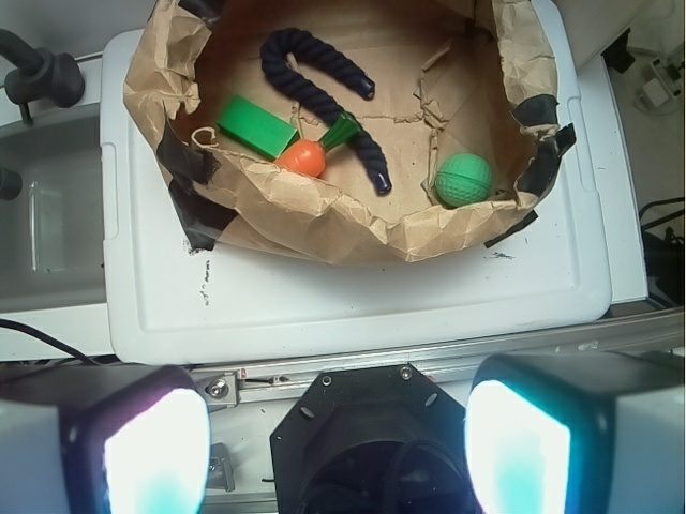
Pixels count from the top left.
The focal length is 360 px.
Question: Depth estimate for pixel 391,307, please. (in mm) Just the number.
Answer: 293

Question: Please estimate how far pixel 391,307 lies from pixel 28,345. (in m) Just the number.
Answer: 0.343

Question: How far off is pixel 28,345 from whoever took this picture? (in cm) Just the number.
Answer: 31.6

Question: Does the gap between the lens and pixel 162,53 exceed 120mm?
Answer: yes

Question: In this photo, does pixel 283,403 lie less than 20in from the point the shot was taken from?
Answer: yes

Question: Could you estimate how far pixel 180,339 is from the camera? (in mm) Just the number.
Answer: 296

